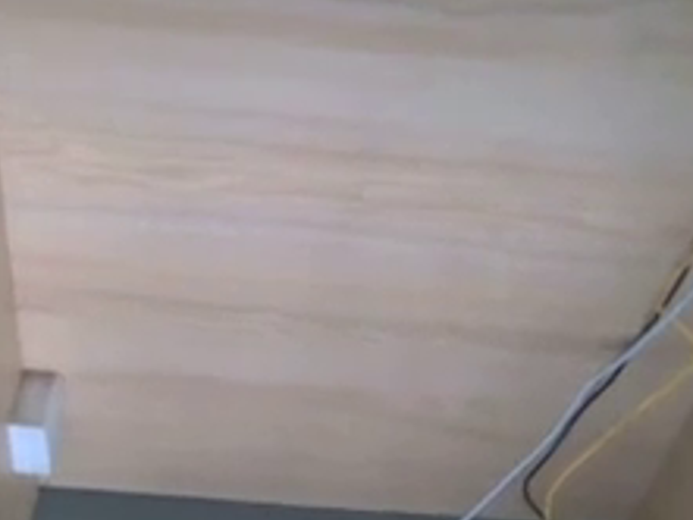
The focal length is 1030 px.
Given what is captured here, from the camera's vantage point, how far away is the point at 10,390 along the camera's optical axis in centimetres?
103.4

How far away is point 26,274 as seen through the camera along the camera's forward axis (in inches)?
39.56

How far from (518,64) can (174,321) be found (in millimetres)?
415

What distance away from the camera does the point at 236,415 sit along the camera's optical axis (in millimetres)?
1143

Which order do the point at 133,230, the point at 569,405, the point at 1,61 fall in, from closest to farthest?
the point at 1,61 < the point at 133,230 < the point at 569,405

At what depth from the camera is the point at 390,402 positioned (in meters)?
1.139

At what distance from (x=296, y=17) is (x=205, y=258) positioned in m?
0.258

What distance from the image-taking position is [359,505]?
4.103 ft

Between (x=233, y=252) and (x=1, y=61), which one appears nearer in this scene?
(x=1, y=61)

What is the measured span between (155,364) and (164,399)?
53mm

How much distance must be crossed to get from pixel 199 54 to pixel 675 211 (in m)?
0.451

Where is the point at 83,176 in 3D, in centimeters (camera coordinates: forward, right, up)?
(93.9, -23.4, 7.1)

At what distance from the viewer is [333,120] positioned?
0.917 metres

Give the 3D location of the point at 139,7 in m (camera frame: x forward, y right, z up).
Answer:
(0.844, -0.163, 0.195)

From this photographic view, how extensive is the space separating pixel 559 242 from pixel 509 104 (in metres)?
0.160

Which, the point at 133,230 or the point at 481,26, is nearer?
the point at 481,26

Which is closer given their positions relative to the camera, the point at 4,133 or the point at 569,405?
the point at 4,133

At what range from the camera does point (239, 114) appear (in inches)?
35.74

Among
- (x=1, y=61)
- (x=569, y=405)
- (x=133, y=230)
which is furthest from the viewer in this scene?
(x=569, y=405)

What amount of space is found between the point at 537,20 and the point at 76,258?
0.465 meters

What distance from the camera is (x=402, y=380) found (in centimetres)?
111.8

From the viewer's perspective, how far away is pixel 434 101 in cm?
91.1

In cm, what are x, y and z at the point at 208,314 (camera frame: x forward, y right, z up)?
(104.8, -13.8, -5.8)
